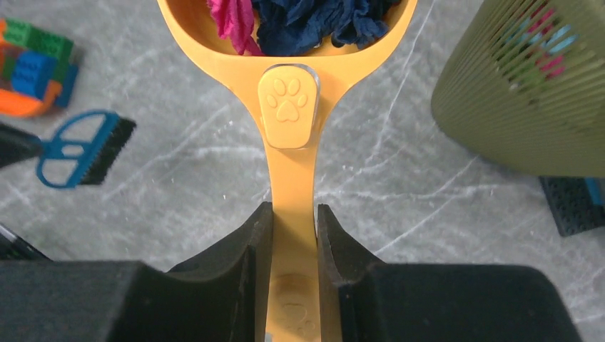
### What depth does the camera see point (490, 174) at? A rough figure will do.
The photo places point (490, 174) at a depth of 43 centimetres.

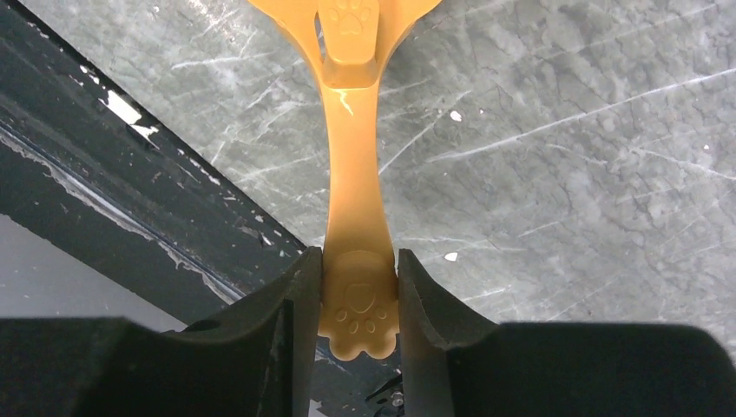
### What depth does the camera see point (601, 93) at? A rough figure will do.
The photo places point (601, 93) at a depth of 22 centimetres.

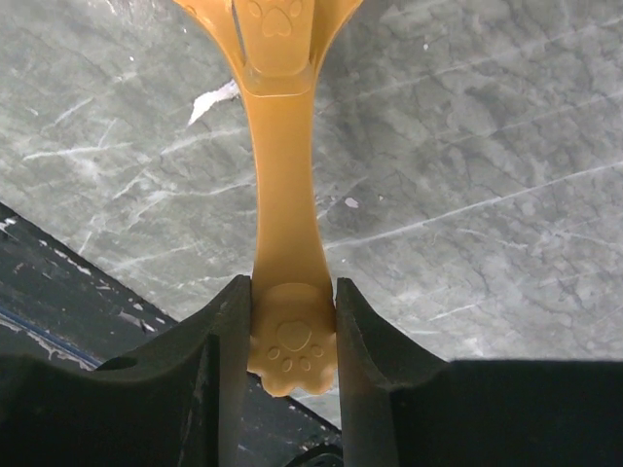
### What depth does the camera see point (394, 131) at? A rough figure will do.
The photo places point (394, 131) at a depth of 20 centimetres.

